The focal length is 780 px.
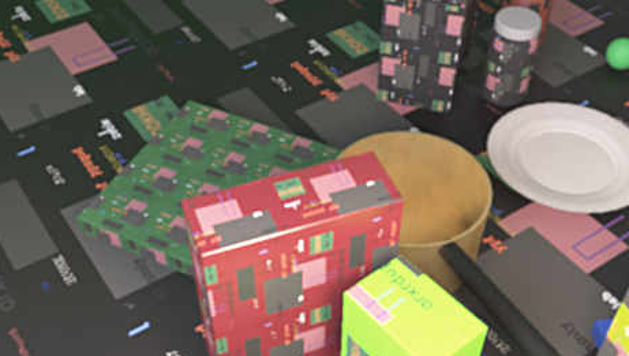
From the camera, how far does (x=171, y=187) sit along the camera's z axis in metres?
0.905

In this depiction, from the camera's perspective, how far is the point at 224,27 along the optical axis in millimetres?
1184

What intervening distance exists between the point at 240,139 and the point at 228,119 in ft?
0.141

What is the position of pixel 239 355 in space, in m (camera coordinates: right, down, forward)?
(-0.067, 0.157, 0.684)

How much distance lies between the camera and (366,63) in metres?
1.120

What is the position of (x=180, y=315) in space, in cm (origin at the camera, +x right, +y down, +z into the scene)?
(-13.9, 14.3, 80.3)

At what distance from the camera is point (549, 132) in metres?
1.005

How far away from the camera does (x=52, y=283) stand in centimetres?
83.4

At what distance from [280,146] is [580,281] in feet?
1.251

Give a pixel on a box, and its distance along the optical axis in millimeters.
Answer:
[422, 38], 976 millimeters

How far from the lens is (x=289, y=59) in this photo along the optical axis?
1127 millimetres

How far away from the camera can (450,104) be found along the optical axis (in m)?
1.054

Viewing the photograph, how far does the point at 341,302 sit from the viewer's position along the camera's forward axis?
687 millimetres
